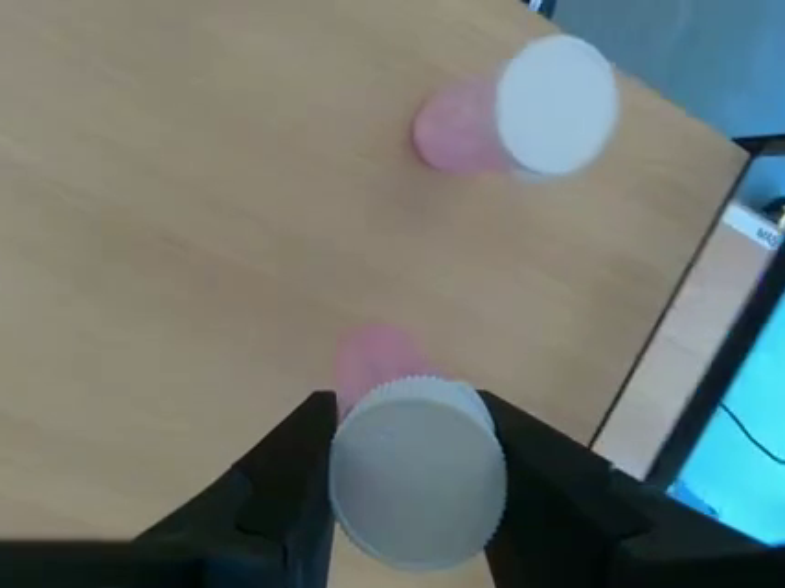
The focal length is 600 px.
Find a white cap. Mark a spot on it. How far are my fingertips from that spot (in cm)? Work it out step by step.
Where the fingertips would meet: pixel (391, 430), depth ~ 10.9 cm
White cap: pixel (416, 462), depth ~ 8.2 cm
Ahead = object depth - fingertip depth = 8.2 - 10.9 = -2.7 cm
Right of the fingertips ~ 0.1 cm
Down from the fingertips ~ 0.0 cm
Straight-line distance = sqrt(ahead**2 + right**2 + down**2) = sqrt((-2.7)**2 + 0.1**2 + 0.0**2) = 2.7 cm
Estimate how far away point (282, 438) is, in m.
0.088
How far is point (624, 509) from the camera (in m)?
0.067
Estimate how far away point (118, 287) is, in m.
0.167
